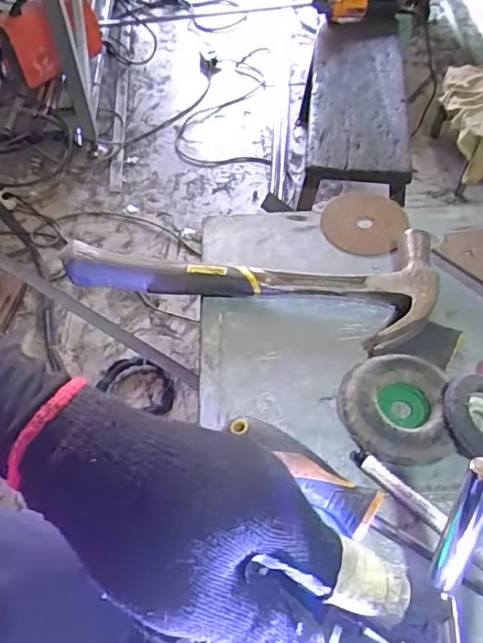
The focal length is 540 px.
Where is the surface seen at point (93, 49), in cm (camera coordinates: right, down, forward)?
(-57.1, -105.1, 210.7)

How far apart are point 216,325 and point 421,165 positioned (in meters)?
1.879

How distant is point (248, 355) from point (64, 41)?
1823 millimetres

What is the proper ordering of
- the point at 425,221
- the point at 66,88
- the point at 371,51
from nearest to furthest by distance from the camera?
the point at 425,221 < the point at 371,51 < the point at 66,88

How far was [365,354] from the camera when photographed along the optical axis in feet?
1.448

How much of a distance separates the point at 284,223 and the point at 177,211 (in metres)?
1.396

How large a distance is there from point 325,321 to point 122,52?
99.65 inches

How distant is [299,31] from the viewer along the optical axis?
246.4 centimetres

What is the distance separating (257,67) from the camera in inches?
94.44

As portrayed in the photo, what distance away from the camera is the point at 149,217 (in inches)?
73.08

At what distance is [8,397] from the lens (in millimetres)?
233

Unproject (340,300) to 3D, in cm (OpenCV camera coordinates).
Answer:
(8.6, -1.8, 47.5)

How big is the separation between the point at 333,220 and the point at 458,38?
2475mm

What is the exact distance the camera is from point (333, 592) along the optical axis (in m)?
0.228

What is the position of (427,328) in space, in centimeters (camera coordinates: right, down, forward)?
(15.2, 0.6, 44.6)

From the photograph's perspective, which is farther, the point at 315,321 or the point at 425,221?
the point at 425,221

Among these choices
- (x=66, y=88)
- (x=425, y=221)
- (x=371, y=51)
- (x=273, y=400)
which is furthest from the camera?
(x=66, y=88)

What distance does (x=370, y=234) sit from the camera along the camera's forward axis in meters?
0.524

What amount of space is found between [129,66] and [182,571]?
260.3cm

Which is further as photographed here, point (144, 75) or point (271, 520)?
point (144, 75)

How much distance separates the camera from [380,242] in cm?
51.7

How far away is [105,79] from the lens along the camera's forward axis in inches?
94.41

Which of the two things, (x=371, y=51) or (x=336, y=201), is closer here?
(x=336, y=201)
